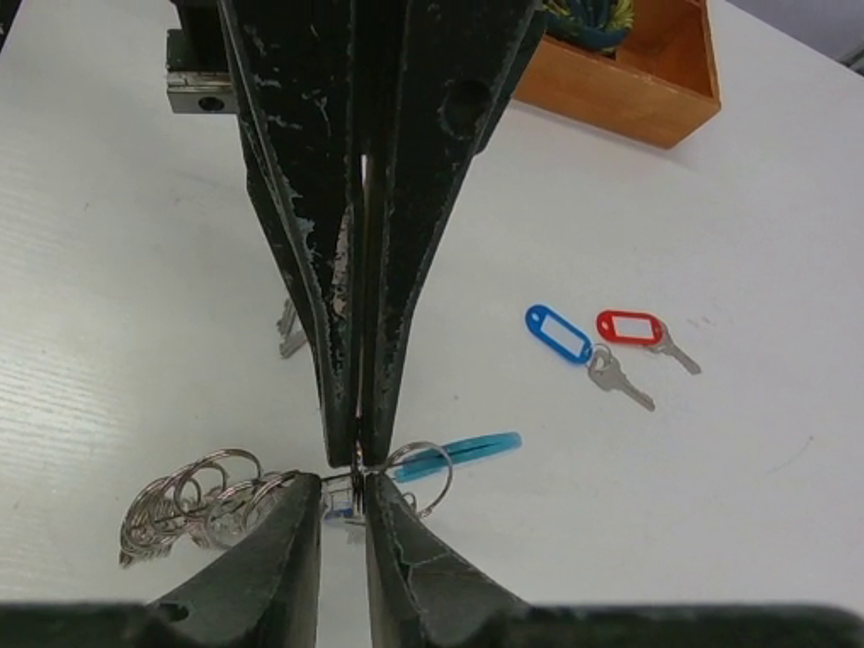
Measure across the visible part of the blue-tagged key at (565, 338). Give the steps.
True size: about 4.7 cm
Opposite edges: (527, 310), (589, 356)
Apparent size = sqrt((589 - 527)^2 + (356 - 310)^2) = 77 px
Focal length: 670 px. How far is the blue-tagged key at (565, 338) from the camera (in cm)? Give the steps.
Depth = focal length * true size / apparent size = 670 * 4.7 / 77 = 40.9 cm
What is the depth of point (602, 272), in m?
0.430
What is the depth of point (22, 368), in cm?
28.9
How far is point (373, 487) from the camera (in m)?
0.134
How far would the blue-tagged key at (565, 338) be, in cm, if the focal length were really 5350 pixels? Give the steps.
Depth = focal length * true size / apparent size = 5350 * 4.7 / 77 = 326.6 cm
